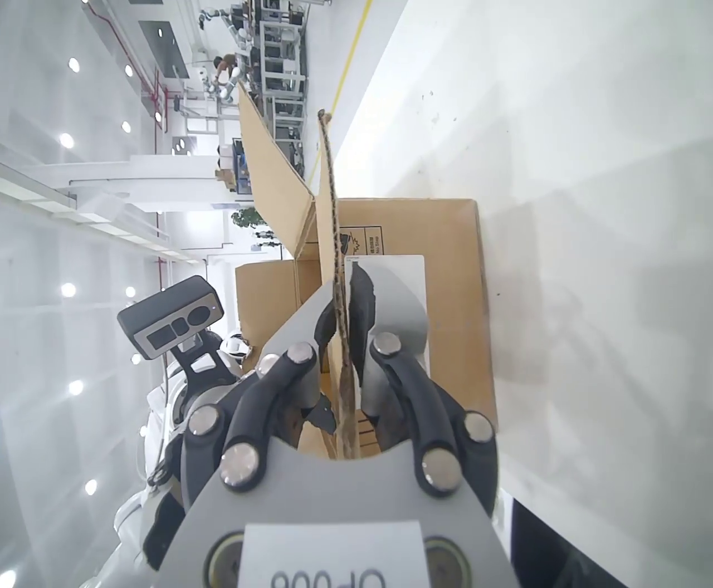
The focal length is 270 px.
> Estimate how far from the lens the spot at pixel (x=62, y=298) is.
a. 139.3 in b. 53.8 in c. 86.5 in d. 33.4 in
a.
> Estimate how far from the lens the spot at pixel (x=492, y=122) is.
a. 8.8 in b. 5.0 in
a.
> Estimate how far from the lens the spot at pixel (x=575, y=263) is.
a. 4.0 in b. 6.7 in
b.
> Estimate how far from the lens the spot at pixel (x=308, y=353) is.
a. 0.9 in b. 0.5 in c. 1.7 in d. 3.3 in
d.
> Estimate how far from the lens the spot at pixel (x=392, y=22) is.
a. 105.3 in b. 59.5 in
b.
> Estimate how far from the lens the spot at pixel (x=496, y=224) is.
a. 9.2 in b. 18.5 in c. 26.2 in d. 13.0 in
a.
